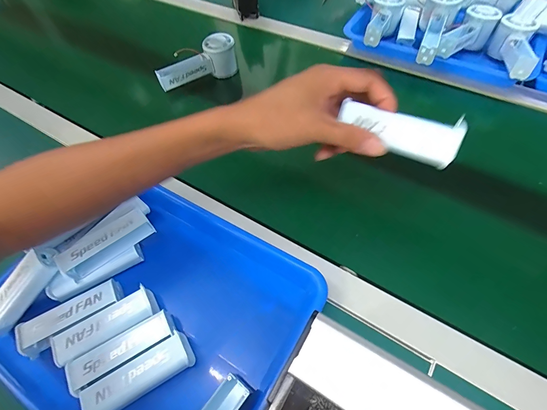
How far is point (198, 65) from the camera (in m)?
0.534
